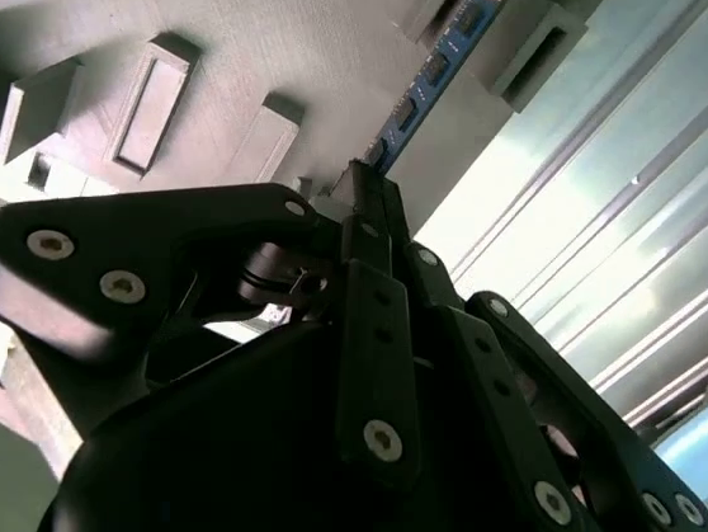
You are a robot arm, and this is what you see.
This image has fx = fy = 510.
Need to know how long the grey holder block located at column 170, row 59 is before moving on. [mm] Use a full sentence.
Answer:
Taking its longest dimension, the grey holder block located at column 170, row 59 measures about 58 mm.
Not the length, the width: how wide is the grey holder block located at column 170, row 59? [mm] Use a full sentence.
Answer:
For the grey holder block located at column 170, row 59, the width is 17 mm.
